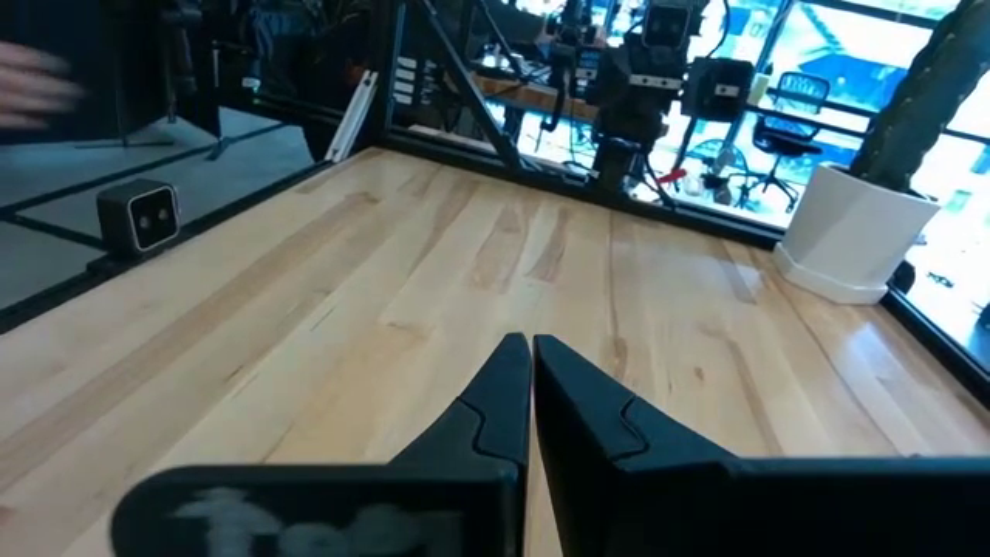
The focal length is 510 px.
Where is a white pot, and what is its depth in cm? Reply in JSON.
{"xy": [857, 223], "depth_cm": 56.7}
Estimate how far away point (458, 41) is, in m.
0.73
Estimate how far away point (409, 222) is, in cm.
55.6
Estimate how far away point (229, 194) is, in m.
0.53
